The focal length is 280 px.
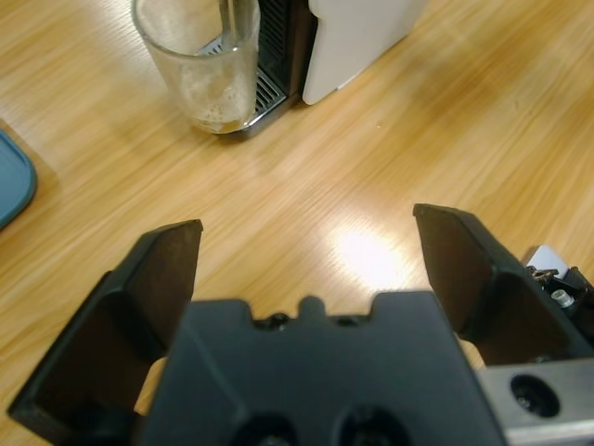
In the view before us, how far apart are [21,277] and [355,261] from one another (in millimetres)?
278

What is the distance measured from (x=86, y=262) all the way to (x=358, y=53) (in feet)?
0.99

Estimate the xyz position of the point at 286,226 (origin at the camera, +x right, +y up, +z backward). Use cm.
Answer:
(-1.6, 1.4, -25.8)

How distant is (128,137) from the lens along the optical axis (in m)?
0.25

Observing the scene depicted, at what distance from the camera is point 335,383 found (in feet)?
0.14

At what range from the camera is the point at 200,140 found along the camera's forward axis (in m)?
0.26

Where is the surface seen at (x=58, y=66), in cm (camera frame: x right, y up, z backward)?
(-22.7, 16.1, -24.6)

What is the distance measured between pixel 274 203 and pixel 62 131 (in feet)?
0.64

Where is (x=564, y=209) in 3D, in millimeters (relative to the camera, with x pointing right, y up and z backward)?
(304, 36, -315)

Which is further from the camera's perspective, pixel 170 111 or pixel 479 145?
pixel 479 145

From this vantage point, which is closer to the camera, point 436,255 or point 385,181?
point 436,255

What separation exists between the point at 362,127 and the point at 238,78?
14.9 centimetres

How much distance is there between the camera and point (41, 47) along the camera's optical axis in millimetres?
246

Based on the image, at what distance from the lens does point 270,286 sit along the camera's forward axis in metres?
0.25

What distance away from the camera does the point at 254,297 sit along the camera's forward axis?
0.24 meters

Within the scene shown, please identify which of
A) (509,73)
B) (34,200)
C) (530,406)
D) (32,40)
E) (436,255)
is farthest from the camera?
(509,73)

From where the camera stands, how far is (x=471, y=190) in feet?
0.98

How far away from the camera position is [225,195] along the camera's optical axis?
9.97 inches

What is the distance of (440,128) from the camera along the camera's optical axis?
306mm

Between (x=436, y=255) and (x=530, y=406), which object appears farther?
(x=436, y=255)

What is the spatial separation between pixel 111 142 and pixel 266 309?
0.20 metres

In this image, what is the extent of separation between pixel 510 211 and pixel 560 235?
6.9 cm

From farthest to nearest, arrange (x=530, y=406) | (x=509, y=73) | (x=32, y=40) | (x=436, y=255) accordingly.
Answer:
(x=509, y=73) → (x=32, y=40) → (x=436, y=255) → (x=530, y=406)
